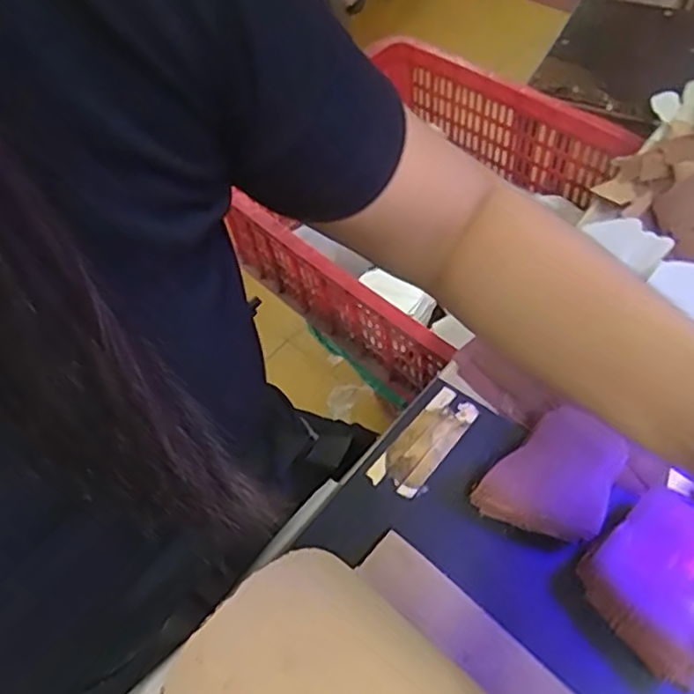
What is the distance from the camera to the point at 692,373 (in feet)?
0.800

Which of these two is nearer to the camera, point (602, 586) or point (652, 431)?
point (652, 431)

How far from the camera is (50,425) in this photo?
8.09 inches

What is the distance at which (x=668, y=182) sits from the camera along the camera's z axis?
0.517 m

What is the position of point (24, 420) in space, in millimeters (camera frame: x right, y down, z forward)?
(-100, 23, 202)

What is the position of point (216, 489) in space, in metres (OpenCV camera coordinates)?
(-0.048, 0.052, 0.238)

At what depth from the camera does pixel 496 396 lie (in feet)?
1.490

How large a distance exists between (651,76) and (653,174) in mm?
563

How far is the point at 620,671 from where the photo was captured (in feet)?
1.091

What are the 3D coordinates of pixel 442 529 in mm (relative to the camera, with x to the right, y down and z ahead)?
(56, 107, 381)

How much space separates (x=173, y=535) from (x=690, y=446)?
197 millimetres

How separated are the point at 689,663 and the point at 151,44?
13.81 inches

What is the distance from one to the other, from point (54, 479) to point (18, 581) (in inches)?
1.72

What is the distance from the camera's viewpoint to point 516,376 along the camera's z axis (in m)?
0.451

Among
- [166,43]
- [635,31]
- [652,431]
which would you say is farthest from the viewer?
[635,31]

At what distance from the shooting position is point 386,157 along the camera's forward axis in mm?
294

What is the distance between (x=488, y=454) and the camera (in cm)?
40.4

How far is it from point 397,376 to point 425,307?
0.390 feet

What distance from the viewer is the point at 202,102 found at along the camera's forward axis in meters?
0.213

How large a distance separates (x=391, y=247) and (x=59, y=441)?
19.5 cm

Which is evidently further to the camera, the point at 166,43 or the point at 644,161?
the point at 644,161

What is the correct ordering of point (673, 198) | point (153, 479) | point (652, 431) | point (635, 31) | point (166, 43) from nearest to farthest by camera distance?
point (166, 43) < point (153, 479) < point (652, 431) < point (673, 198) < point (635, 31)

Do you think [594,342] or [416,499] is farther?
[416,499]
